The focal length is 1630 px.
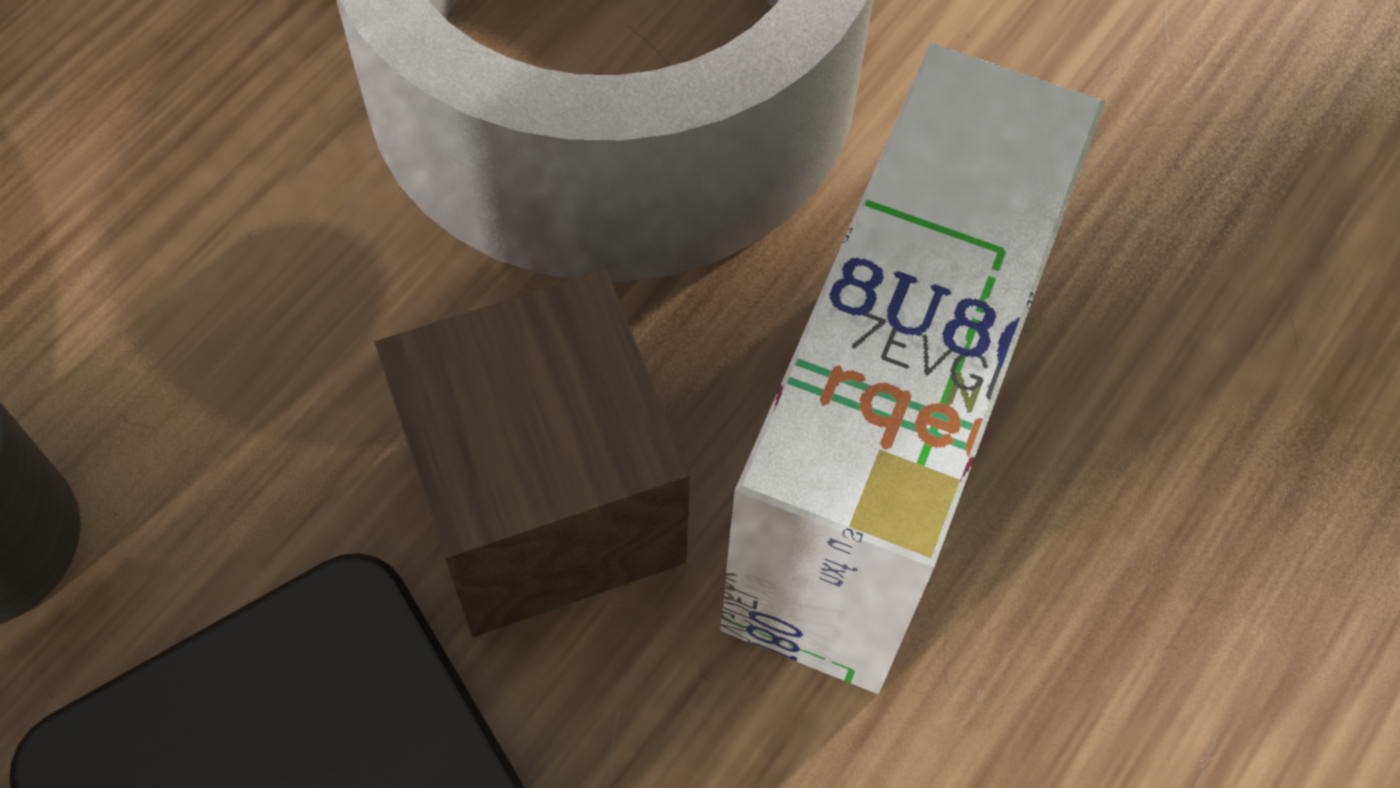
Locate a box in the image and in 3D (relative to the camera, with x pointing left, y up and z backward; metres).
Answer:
(901, 366), at (-0.030, 0.004, -0.239)

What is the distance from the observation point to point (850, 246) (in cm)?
24.8

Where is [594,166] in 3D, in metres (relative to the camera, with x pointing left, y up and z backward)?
(0.018, 0.040, -0.284)

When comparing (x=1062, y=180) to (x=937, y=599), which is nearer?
(x=1062, y=180)

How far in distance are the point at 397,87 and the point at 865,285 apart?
0.097m

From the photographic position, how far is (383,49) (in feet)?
0.934

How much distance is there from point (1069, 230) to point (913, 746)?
111 mm

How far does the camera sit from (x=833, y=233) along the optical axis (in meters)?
0.326

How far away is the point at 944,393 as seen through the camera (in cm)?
23.7

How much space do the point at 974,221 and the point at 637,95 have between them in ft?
0.218

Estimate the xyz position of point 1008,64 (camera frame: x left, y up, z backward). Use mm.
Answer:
(-65, 70, -346)

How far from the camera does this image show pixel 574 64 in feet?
1.126

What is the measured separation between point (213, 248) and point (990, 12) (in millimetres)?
170

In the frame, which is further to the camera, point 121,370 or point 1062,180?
point 121,370

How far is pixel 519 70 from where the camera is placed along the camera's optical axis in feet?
0.929

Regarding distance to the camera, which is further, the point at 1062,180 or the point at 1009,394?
the point at 1009,394

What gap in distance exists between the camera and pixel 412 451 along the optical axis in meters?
0.259

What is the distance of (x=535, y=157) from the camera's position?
28.4 cm
